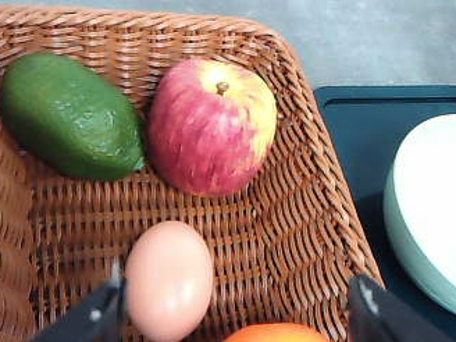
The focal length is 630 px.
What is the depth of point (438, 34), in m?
0.562
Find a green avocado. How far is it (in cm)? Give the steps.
Location: (64, 113)
Endpoints: (5, 72), (141, 166)
Size in the image = sqrt((141 - 5)**2 + (166 - 72)**2) = 165 px
Actual size ~ 8.6 cm
Depth = focal length * actual size / size in the image = 630 * 8.6 / 165 = 32.8 cm
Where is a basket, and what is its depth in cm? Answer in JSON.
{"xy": [36, 235], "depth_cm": 33.2}
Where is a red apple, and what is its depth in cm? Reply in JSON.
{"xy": [213, 116], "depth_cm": 32.5}
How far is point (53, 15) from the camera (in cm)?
35.4
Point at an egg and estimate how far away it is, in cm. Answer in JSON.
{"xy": [168, 270], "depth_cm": 30.2}
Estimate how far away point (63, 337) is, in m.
0.099
